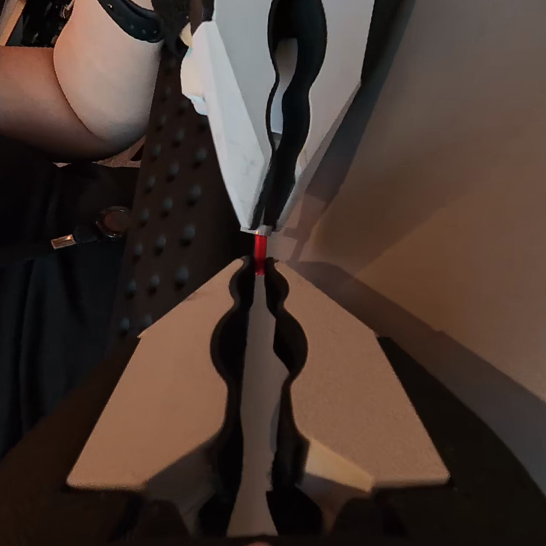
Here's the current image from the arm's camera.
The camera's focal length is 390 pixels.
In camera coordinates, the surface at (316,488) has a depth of 70 millimetres.
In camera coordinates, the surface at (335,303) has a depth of 107 millimetres.
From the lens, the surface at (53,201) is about 301 millimetres away.
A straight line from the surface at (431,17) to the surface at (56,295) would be 258 millimetres long.
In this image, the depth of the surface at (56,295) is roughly 263 millimetres.
